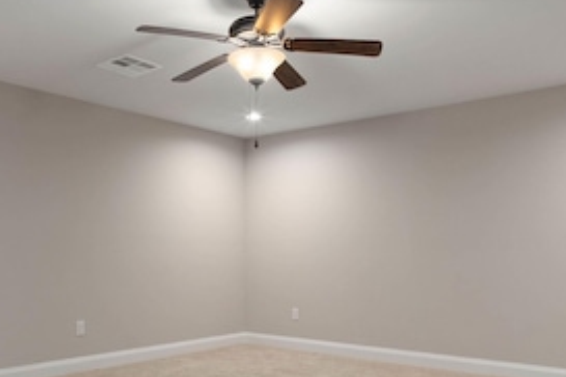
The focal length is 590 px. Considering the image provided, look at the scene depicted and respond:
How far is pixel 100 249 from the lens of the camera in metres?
5.28

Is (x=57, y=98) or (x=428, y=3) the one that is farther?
(x=57, y=98)

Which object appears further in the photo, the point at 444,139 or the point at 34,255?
the point at 444,139

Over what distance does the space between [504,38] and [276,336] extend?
12.8ft

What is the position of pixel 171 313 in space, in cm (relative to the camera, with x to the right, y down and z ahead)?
(-117, 131, 588)

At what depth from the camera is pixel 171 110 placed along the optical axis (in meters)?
5.66

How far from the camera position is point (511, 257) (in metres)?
5.20

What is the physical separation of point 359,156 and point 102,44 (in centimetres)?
306

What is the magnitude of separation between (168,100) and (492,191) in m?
2.97

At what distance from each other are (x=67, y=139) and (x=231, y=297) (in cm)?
260

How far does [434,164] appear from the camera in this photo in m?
5.69

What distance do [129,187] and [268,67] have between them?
2.85 meters

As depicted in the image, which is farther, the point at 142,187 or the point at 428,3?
the point at 142,187

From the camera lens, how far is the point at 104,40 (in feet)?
12.5

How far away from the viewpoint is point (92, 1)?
3226mm

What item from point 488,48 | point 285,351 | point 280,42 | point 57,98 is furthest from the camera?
point 285,351

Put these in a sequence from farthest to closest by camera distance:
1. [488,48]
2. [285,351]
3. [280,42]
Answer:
[285,351] > [488,48] > [280,42]

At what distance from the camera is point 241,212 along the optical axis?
687 centimetres

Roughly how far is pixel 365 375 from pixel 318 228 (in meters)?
1.81

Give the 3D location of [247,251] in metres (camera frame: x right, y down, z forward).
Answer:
(-0.44, 0.76, 6.83)

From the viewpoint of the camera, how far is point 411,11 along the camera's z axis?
3.50 meters

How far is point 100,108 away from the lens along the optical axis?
5434 millimetres

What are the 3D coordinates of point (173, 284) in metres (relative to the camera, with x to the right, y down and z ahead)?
(-1.15, 1.01, 5.94)
